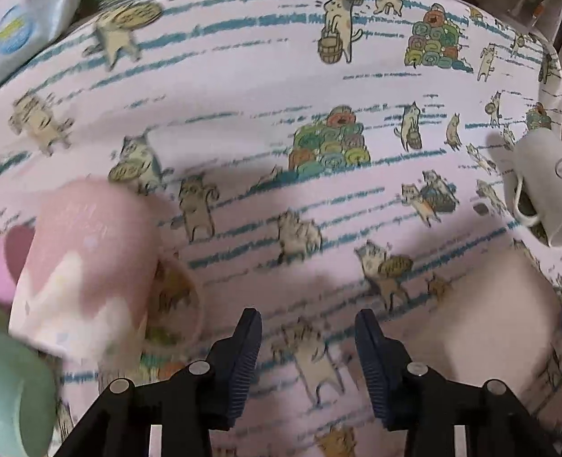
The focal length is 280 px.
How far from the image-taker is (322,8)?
130mm

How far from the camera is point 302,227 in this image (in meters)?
0.197

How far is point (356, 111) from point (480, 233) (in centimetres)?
14.7

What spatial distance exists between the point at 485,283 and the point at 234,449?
20.8 centimetres

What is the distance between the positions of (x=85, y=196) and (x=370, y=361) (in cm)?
14.8

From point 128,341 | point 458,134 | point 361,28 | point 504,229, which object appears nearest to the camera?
point 128,341

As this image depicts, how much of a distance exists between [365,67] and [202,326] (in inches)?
8.22

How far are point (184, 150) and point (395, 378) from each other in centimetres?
18.2

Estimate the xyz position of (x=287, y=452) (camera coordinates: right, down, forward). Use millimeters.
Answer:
(0, 123, 117)

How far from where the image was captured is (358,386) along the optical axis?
0.137 metres

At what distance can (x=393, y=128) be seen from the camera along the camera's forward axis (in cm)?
23.5

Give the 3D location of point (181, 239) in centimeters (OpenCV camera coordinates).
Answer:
(-7.3, 0.7, 19.3)

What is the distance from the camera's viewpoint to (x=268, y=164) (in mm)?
219

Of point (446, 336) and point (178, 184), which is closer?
point (446, 336)

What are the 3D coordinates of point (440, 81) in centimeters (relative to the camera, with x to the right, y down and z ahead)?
(14.7, -14.4, 20.5)

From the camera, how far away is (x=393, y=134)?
0.782 feet

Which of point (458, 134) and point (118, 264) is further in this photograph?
point (458, 134)

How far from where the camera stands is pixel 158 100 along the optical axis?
143mm

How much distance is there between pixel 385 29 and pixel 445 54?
0.080 m

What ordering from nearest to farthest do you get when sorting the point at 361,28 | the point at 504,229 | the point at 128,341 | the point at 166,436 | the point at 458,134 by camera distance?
the point at 166,436 < the point at 128,341 < the point at 361,28 < the point at 504,229 < the point at 458,134

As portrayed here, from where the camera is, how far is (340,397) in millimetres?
134

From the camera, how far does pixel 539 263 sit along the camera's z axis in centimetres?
17.1
